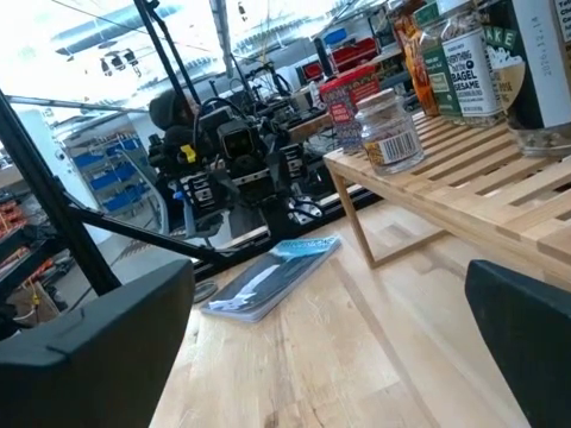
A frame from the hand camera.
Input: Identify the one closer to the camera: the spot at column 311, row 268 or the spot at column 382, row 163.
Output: The spot at column 382, row 163.
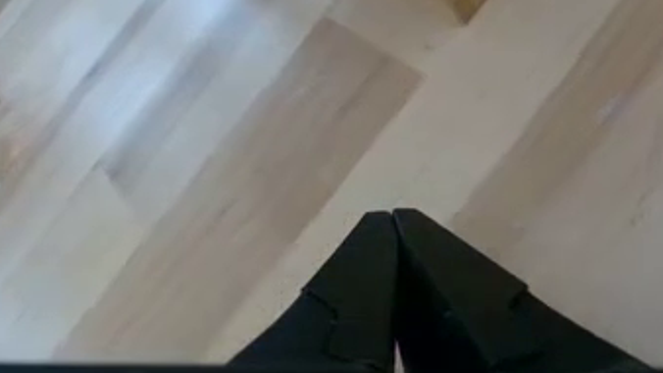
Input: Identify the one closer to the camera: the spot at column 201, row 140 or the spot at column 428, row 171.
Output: The spot at column 428, row 171.
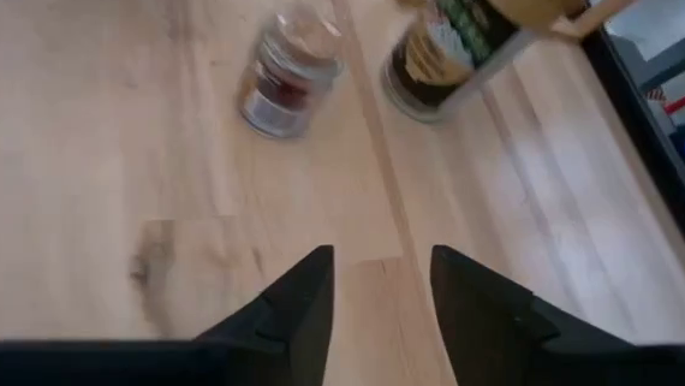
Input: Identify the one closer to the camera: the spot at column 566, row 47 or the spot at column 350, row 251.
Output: The spot at column 350, row 251.
